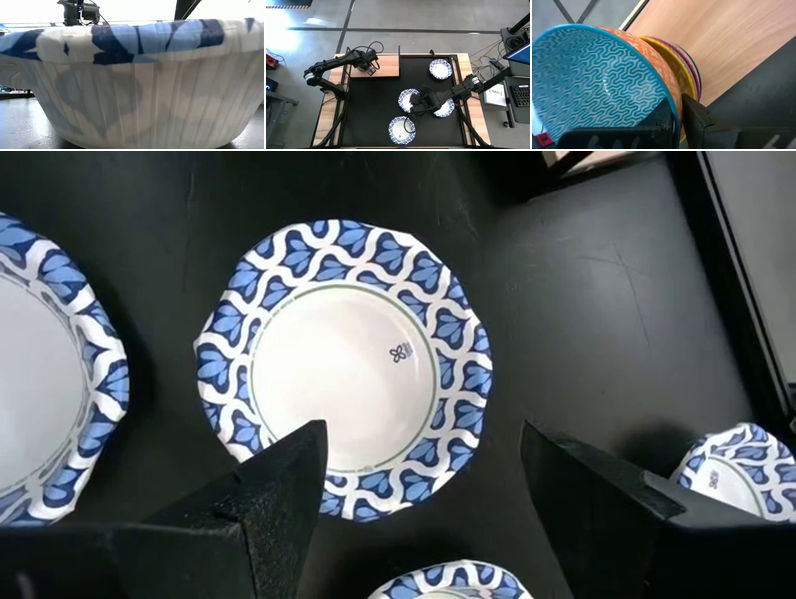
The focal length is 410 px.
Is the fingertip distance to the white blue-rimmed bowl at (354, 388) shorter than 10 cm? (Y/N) N.
